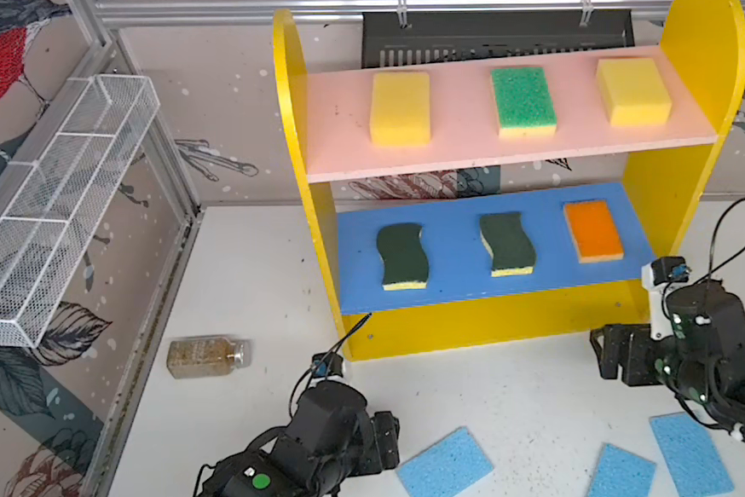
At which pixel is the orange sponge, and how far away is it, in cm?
(596, 238), 96.7 cm
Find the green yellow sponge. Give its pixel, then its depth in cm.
(524, 110), 73.9 cm
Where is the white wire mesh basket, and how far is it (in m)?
(7, 295), 0.708 m
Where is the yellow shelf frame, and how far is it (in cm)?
(717, 52), 68.5 cm
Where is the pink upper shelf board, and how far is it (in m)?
(462, 117), 0.758 m
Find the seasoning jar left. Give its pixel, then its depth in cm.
(199, 356), 96.1 cm
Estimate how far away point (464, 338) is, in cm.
102.8
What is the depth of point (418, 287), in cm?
91.3
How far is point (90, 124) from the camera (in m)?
0.91
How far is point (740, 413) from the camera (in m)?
0.55
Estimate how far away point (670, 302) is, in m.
0.61
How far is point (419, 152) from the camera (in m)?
0.72
